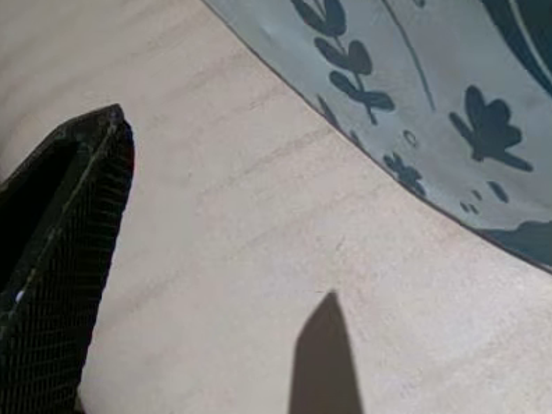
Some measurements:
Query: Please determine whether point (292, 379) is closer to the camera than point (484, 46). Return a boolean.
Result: False
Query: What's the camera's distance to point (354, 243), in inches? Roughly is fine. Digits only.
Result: 8
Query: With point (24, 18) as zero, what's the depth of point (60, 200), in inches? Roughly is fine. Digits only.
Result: -6
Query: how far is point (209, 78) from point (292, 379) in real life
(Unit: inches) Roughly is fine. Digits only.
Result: 3
